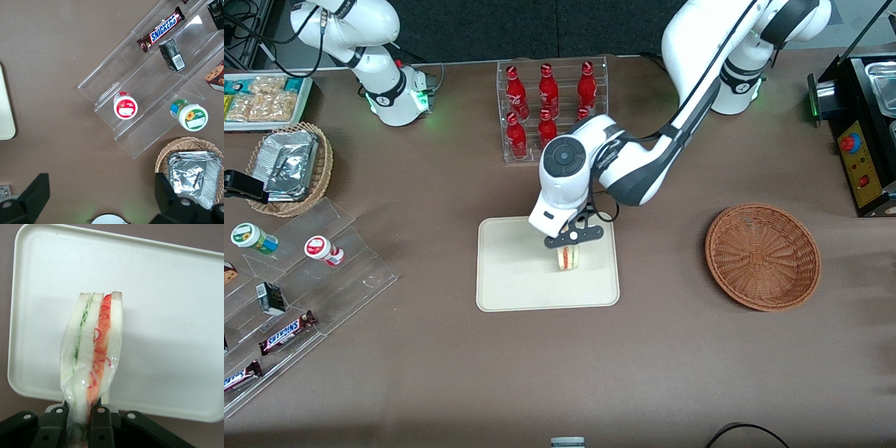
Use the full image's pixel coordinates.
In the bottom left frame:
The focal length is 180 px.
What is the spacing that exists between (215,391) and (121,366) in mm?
172

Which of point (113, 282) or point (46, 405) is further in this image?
point (46, 405)

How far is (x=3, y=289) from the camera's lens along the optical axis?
0.265m

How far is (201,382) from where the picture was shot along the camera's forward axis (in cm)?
31.9

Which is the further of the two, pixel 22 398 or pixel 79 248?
pixel 22 398

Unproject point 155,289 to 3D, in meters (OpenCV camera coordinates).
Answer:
(0.066, -0.072, 0.282)

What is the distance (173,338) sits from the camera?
11.81 inches

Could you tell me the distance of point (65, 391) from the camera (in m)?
0.123

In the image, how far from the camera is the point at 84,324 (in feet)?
0.505

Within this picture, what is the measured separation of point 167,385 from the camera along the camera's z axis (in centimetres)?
31.6

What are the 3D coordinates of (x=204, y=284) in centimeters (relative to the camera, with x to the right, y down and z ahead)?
(14.1, -7.9, 28.7)

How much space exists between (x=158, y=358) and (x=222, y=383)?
12.3 cm

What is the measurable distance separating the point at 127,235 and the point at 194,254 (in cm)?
10.3

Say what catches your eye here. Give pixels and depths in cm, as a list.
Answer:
- sandwich [93, 350]: 13.8 cm
- tray [182, 326]: 29.7 cm

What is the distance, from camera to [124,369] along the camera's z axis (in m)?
0.304

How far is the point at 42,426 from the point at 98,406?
3.8cm

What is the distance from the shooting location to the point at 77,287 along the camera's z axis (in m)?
0.273
